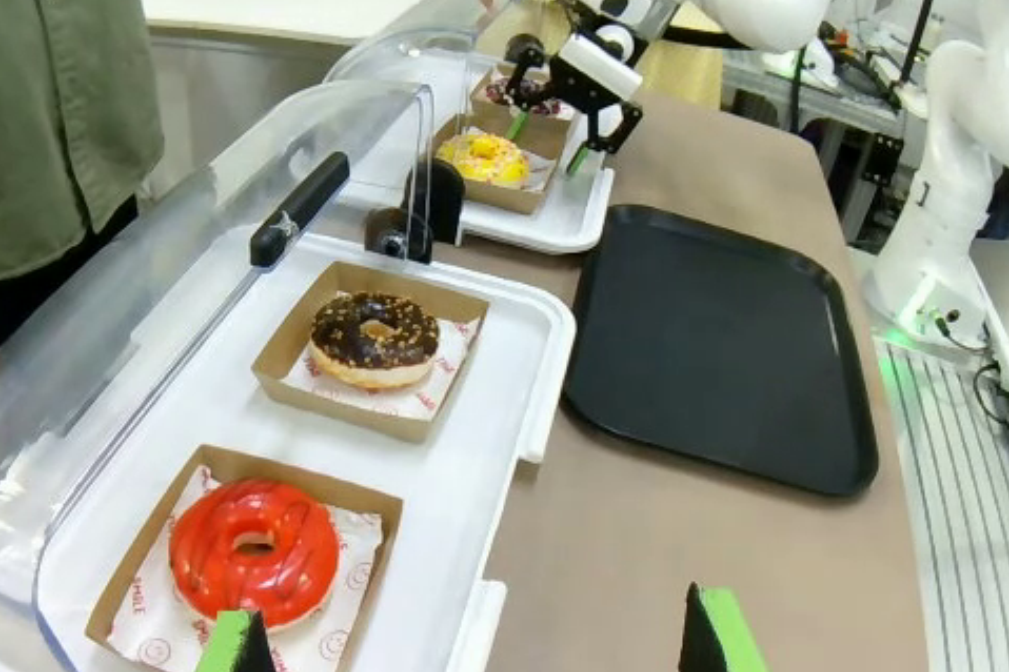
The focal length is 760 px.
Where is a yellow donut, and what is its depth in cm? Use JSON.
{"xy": [487, 159], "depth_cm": 78.7}
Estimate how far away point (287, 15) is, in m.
1.041
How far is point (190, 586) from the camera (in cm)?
39.3
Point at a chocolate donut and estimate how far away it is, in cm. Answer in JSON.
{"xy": [373, 342], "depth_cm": 56.4}
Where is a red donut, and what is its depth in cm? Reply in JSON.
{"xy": [258, 542], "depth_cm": 43.2}
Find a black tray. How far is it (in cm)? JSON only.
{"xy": [717, 352], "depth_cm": 66.3}
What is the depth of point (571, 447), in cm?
56.3
